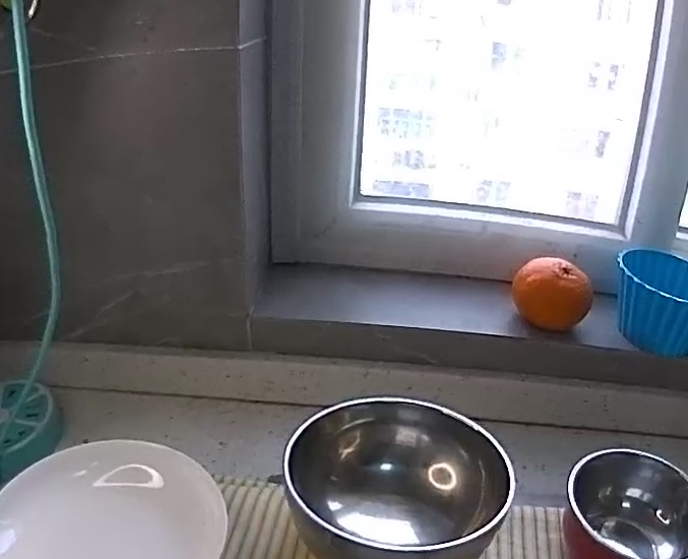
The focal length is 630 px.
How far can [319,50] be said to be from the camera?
1.841 ft

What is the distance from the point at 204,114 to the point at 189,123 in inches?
0.58

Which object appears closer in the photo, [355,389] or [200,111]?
[200,111]

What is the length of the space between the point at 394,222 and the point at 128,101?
286 millimetres

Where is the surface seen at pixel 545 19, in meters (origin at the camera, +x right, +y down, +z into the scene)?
(0.190, -0.263, 0.555)

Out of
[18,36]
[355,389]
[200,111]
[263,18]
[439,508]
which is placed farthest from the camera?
[355,389]

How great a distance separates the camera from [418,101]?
1.989 ft

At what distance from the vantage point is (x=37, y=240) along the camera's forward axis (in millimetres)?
535

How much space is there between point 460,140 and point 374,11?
0.157 meters

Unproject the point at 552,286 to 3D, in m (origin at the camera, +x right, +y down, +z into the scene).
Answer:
(0.183, 0.001, 0.534)

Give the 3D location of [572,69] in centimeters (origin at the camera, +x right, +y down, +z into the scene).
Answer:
(22.2, -22.0, 57.5)

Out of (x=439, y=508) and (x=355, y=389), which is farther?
(x=355, y=389)

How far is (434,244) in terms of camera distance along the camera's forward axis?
63.4 centimetres

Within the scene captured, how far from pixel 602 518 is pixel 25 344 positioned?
21.85 inches

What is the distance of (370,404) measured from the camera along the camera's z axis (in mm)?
431

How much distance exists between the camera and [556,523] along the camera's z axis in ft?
1.364

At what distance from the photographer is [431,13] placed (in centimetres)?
56.5

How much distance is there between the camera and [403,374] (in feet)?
1.832

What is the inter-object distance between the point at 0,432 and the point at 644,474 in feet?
1.742

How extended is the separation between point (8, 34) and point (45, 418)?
0.340 m

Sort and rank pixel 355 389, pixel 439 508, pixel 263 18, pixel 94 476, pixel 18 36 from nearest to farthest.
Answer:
pixel 18 36, pixel 439 508, pixel 94 476, pixel 263 18, pixel 355 389

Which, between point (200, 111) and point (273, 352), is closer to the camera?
point (200, 111)

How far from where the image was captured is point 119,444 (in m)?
0.436
